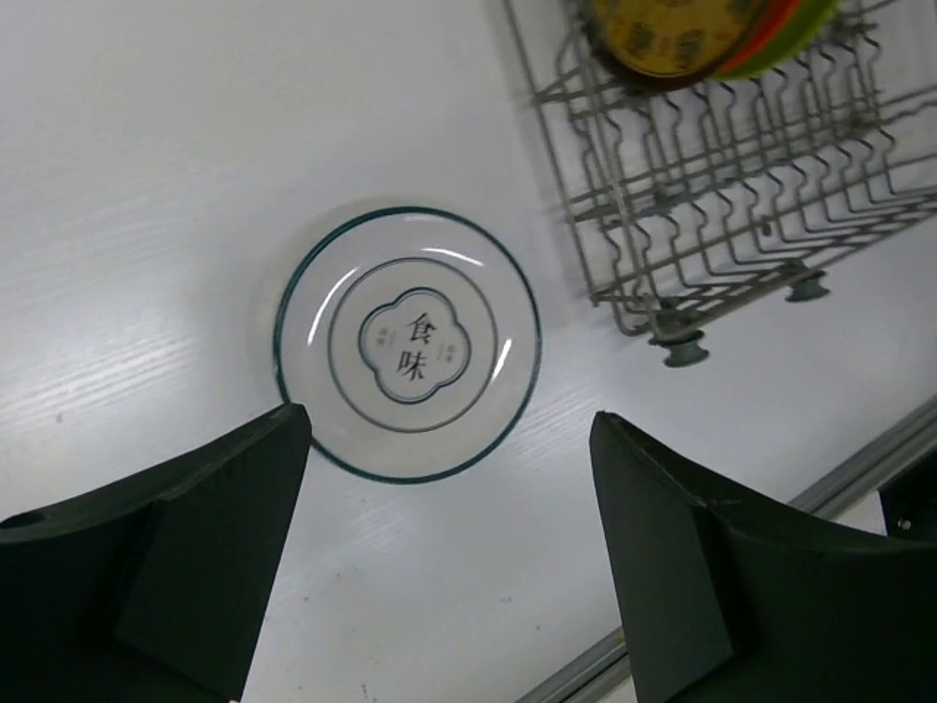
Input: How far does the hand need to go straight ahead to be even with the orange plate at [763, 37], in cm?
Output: 29.2
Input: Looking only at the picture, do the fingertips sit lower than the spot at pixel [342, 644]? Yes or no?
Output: no
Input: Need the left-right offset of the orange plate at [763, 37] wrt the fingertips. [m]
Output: 0.184 to the right
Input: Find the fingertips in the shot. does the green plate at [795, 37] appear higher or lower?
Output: higher
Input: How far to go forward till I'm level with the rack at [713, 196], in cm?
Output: 32.0
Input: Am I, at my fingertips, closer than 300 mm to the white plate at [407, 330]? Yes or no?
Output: yes
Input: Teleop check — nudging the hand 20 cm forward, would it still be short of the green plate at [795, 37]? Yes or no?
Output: yes
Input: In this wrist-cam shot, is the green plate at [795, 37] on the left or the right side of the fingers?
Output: right
